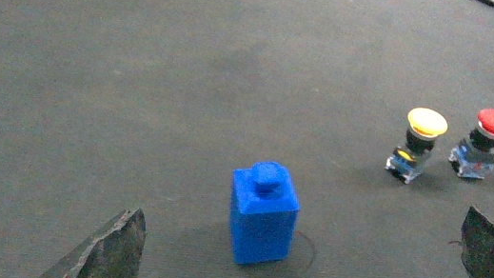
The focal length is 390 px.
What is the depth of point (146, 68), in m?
0.56
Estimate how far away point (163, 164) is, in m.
0.41
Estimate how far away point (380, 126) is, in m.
0.51
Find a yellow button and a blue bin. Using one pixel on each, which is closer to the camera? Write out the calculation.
Yellow button: pixel (426, 121), depth ≈ 38.9 cm
Blue bin: pixel (264, 197), depth ≈ 29.1 cm
Compare the depths: 29.1 < 38.9
Closer to the camera: blue bin
